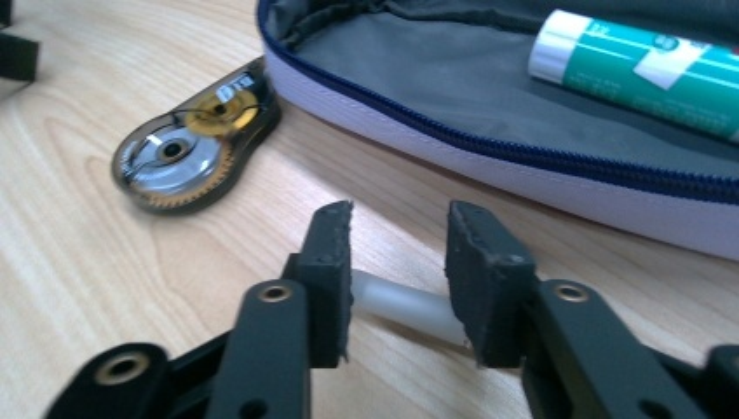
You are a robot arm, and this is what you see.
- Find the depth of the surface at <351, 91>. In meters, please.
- 0.118 meters
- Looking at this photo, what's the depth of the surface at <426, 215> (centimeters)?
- 13.5 centimeters
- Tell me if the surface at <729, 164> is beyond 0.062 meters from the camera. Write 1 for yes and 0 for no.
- 1
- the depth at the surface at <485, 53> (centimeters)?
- 17.4 centimeters
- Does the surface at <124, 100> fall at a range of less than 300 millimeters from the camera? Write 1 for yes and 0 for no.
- 1
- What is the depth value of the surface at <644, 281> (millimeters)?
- 113 millimeters
